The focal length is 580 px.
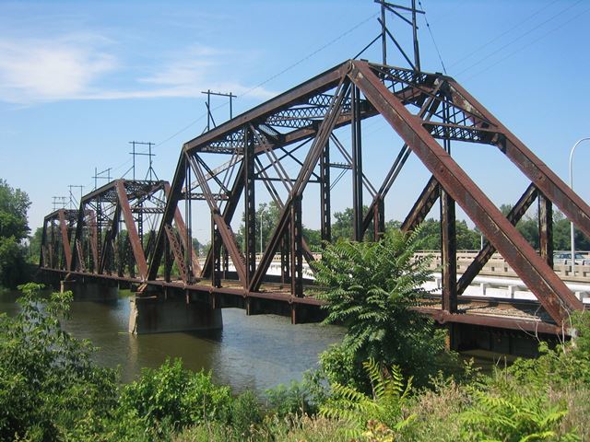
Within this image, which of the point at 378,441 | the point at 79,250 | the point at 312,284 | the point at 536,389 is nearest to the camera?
the point at 378,441

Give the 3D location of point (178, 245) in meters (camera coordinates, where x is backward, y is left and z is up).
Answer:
(-31.75, 6.33, -1.33)

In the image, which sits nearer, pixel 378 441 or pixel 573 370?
pixel 378 441

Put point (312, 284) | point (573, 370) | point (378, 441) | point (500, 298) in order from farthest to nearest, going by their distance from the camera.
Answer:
point (312, 284) → point (500, 298) → point (573, 370) → point (378, 441)

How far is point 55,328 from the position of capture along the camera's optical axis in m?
10.1

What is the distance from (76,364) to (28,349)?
142cm

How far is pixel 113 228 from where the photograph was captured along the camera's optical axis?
4747 centimetres

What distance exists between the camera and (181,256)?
30.9 metres

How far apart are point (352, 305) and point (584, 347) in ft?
13.8

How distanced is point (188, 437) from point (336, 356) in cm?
512

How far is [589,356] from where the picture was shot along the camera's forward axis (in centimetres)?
900

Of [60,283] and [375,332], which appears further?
[60,283]

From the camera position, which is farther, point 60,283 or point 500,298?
point 60,283

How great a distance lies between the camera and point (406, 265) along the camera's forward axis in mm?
11664

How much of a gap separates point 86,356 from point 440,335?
722 cm

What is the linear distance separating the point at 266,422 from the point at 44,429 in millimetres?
3234

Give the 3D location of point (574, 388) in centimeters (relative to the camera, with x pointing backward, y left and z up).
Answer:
(-772, -370, -221)

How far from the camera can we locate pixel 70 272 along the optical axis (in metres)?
61.5

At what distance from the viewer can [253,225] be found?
23156mm

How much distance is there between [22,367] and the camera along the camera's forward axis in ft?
30.9

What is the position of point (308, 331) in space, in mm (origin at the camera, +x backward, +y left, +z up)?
(-33094, -757, -6289)

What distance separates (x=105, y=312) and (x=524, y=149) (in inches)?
1694

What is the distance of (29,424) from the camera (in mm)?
8375
